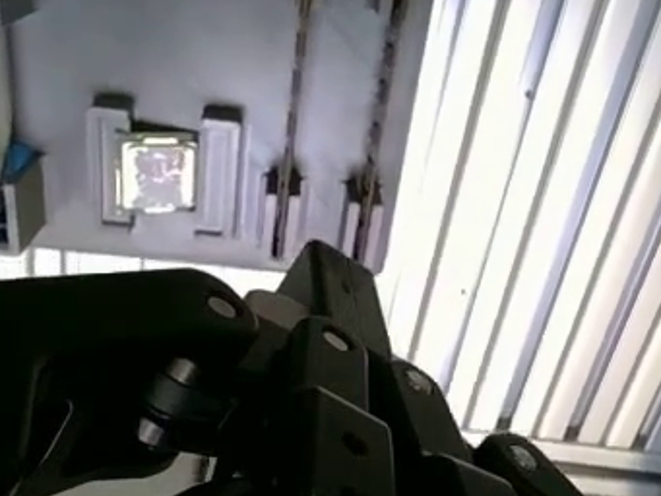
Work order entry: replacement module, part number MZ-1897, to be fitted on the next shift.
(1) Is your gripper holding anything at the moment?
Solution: Nothing that I can see
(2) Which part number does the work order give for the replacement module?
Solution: The work order gives the part number MZ-1897.
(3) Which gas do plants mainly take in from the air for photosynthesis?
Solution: Carbon dioxide
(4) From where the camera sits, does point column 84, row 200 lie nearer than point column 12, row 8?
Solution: no
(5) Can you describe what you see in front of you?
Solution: A grey panel with raised holders sits on a bright, ribbed surface. A shiny square piece rests between two of the holders, and two thin, dark-edged strips stand in slots to its right. My black jointed gripper fills the lower part of the view.
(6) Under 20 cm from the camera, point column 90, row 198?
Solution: no
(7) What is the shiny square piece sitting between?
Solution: Two light grey upright holders
